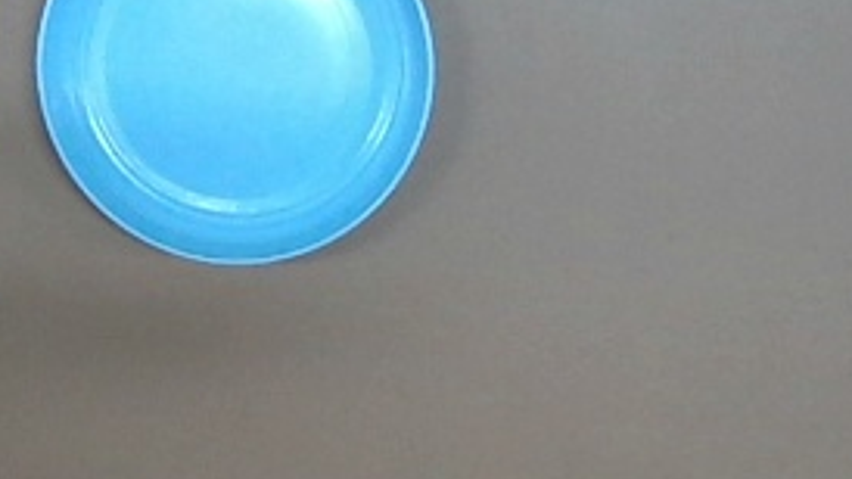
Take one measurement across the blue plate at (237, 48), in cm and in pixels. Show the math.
Physical span: about 19.7 cm
Opposite edges: (38, 66), (433, 66)
Span in pixels = 433 - 38 = 395 px
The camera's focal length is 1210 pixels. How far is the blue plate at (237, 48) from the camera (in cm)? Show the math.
Distance = focal length * physical span / span in pixels = 1210 * 19.7 / 395 = 60.3 cm
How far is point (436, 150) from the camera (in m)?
0.634
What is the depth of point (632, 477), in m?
0.675
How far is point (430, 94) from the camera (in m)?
0.604
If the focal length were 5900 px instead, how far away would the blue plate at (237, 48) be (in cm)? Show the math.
Distance = focal length * physical span / span in pixels = 5900 * 19.7 / 395 = 294.3 cm
